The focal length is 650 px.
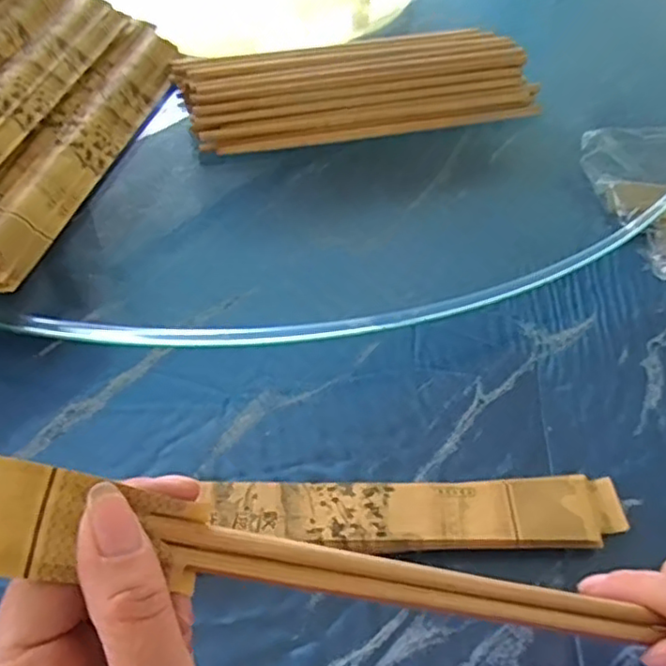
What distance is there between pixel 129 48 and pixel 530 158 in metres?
0.325

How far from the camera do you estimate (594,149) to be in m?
0.524

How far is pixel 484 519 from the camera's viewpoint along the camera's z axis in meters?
0.331

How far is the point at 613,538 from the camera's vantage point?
344 millimetres

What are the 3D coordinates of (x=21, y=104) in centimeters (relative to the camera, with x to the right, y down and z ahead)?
(-20.1, -14.7, 42.0)

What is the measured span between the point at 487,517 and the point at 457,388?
0.297 feet

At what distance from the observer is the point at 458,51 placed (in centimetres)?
50.7

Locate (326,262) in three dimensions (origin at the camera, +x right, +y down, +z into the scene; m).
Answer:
(-0.004, -0.049, 0.452)

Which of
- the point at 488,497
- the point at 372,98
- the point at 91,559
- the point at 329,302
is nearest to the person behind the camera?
the point at 91,559

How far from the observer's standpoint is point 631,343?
434 mm

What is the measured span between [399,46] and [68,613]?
462 mm

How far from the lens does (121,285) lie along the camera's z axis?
1.350ft

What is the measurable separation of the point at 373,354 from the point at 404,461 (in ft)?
0.243

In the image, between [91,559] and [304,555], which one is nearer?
[91,559]

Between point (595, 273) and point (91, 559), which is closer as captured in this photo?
point (91, 559)

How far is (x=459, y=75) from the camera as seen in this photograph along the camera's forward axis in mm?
505

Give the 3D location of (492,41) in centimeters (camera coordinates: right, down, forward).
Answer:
(12.6, -23.0, 51.4)

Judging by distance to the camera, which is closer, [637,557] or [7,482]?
[7,482]

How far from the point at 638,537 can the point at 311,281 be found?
0.248m

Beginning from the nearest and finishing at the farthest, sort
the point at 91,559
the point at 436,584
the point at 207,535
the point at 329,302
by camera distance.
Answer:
the point at 91,559, the point at 207,535, the point at 436,584, the point at 329,302

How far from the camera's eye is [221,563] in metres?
0.189

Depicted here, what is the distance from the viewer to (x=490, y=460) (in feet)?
1.231

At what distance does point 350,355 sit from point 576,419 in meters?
0.142
